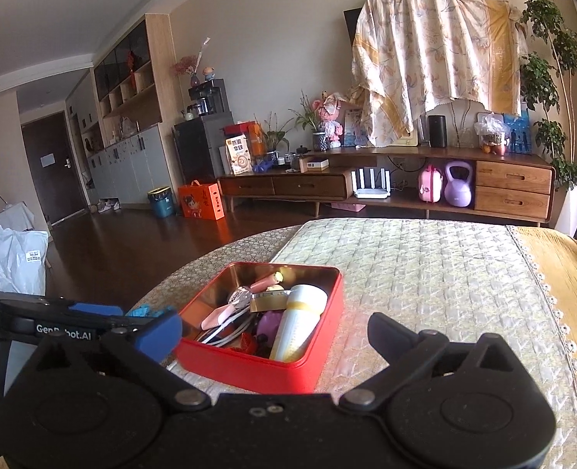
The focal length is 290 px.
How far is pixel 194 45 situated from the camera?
7.681 feet

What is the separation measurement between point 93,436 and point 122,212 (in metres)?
4.234

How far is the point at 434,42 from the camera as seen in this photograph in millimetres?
1320

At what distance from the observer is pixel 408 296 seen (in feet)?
1.330

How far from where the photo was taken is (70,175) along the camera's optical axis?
3.998 meters

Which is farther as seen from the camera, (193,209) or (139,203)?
(139,203)

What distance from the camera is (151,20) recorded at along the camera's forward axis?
7.237 ft

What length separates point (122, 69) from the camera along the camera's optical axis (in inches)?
105.90

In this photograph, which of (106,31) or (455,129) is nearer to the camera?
(455,129)

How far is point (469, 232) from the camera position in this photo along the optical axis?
549 millimetres

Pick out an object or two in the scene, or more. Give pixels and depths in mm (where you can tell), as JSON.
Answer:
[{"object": "white bag", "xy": [20, 258]}, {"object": "box", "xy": [243, 370], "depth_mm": 276}]

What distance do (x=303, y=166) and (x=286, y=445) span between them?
6.586 feet

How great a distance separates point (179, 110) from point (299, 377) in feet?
10.121

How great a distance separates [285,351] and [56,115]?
5794 mm

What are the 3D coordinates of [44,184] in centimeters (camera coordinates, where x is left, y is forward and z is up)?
(418.6, 359.2, 93.3)

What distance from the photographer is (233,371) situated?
28.5cm

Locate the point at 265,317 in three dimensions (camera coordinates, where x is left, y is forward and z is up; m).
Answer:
(0.028, 0.334, -0.099)

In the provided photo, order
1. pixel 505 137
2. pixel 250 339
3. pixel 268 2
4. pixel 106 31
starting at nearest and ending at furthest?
pixel 250 339 < pixel 505 137 < pixel 268 2 < pixel 106 31
